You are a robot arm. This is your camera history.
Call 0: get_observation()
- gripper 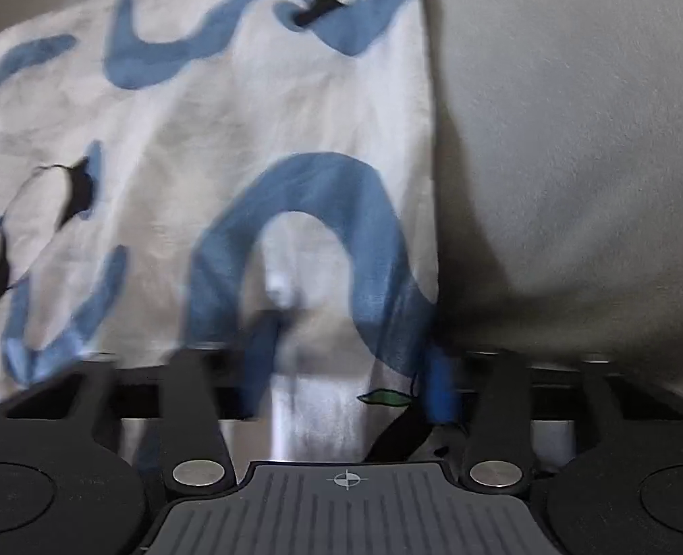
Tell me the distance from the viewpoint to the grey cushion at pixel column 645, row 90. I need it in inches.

4.2

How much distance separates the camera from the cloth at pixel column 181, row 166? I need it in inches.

6.0

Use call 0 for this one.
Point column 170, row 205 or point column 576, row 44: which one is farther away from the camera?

point column 170, row 205

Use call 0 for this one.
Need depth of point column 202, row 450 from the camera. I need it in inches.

2.6

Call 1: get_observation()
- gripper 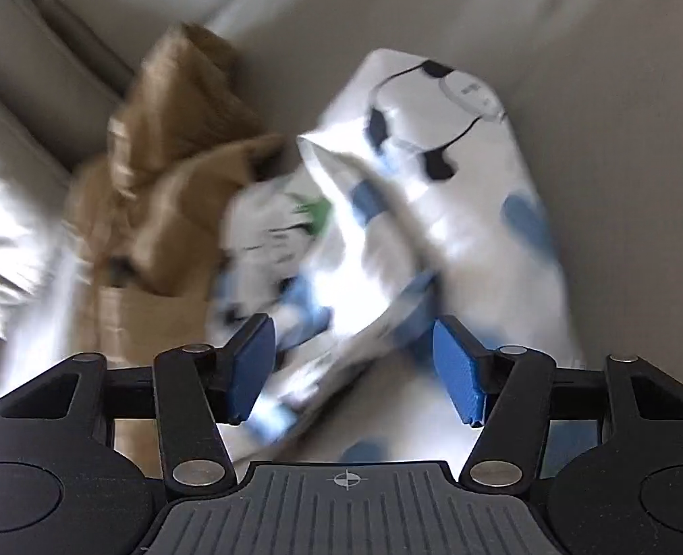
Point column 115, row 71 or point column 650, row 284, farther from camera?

point column 115, row 71

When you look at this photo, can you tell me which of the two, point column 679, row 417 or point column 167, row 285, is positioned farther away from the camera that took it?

point column 167, row 285

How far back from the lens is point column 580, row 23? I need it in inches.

8.1

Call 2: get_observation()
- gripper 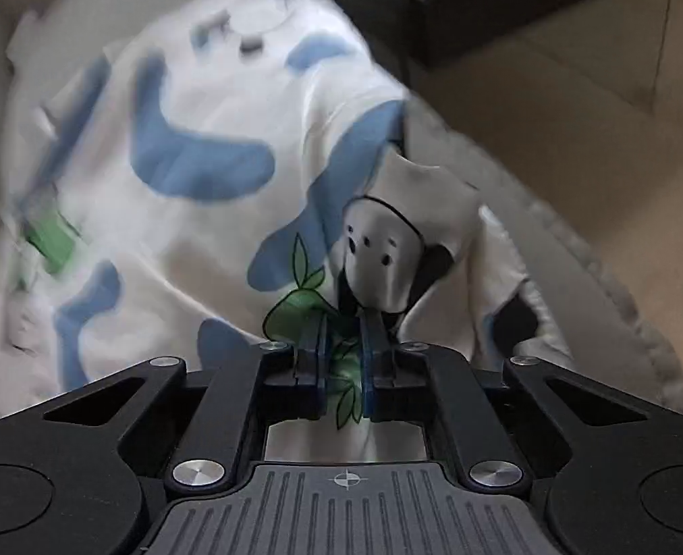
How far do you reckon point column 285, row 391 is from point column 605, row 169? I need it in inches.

34.2

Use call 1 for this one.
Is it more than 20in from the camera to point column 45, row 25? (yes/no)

yes

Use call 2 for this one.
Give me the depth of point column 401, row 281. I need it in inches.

4.8

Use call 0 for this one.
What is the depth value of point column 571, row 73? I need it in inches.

4.7

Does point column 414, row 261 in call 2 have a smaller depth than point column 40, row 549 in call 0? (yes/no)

no

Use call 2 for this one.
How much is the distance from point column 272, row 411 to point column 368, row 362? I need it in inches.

0.9

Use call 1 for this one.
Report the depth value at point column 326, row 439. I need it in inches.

10.0

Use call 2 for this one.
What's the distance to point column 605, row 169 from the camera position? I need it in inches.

31.1

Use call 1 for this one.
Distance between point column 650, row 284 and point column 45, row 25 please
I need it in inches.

36.6

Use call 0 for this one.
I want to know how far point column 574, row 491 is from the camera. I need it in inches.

2.2

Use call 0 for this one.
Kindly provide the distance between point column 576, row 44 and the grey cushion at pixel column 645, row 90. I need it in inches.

1.0

